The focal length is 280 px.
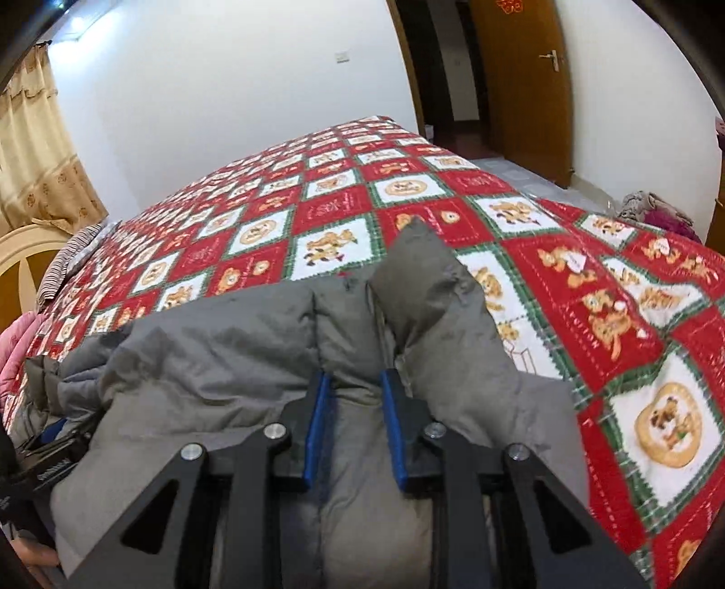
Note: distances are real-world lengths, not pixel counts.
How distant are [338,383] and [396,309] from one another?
0.142 ft

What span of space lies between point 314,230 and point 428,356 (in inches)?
8.28

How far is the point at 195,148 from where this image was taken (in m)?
1.550

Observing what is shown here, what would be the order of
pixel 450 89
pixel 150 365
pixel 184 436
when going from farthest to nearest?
pixel 450 89
pixel 150 365
pixel 184 436

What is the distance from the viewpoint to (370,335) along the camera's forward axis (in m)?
0.128

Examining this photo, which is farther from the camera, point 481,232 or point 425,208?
point 425,208

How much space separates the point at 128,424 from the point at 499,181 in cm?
41.8

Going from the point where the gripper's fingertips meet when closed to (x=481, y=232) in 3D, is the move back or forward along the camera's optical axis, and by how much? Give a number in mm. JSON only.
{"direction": "forward", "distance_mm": 84}

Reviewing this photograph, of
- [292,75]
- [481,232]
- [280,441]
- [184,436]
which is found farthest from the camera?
[292,75]

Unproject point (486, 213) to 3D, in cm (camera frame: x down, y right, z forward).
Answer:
(-9.2, 12.6, 23.4)

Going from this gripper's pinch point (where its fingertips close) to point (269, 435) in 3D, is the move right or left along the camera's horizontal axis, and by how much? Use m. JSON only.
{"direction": "left", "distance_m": 0.026}

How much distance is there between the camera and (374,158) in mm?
428

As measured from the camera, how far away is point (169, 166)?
1580mm

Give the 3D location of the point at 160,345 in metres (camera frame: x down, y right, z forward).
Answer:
(0.021, -0.117, 0.137)

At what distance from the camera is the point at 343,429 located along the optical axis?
4.27 inches

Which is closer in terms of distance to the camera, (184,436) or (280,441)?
(280,441)

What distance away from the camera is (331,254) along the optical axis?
23.9 centimetres

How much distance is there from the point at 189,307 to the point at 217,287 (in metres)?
0.108

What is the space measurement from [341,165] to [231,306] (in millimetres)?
395

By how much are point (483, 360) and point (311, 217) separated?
0.867ft

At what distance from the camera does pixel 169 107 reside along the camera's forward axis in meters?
1.265

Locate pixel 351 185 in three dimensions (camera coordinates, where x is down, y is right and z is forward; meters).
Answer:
(-0.168, -0.004, 0.351)

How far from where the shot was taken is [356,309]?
0.136 meters

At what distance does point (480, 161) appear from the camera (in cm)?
193.0

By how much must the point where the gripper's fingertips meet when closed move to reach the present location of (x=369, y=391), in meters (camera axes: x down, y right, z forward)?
(0.000, 0.005, -0.009)

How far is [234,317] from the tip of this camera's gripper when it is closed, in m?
0.072

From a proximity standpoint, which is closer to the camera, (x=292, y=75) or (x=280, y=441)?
(x=280, y=441)
